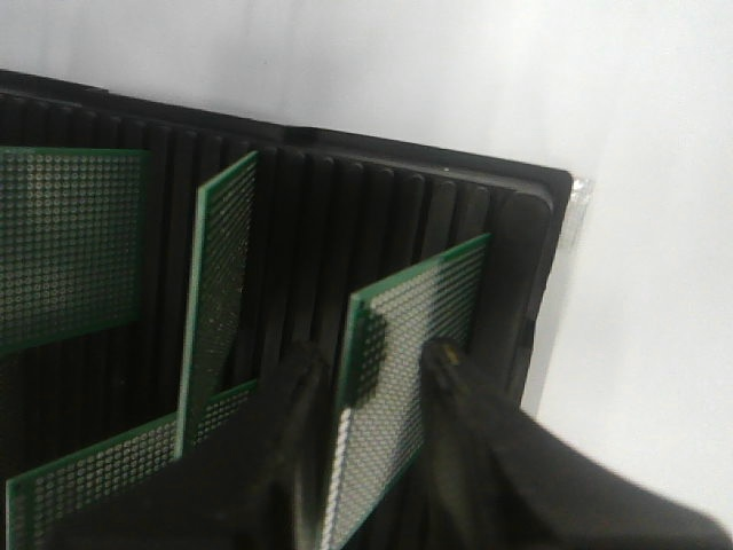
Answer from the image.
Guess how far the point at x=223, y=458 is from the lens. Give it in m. 0.074 meters from the camera.
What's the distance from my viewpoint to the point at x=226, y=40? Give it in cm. Looks like 21.3 centimeters.
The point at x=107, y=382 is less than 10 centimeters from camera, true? no
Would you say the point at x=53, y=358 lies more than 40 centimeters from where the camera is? no
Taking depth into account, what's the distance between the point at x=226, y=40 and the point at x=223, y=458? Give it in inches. That's roughly 7.0 inches.
